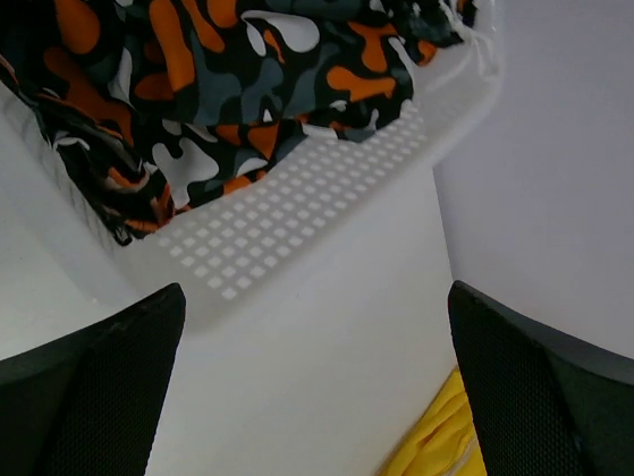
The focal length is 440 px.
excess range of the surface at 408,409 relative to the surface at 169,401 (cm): 24.8
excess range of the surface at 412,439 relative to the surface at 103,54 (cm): 38.6
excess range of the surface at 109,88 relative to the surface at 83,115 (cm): 4.2
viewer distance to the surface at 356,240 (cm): 43.2
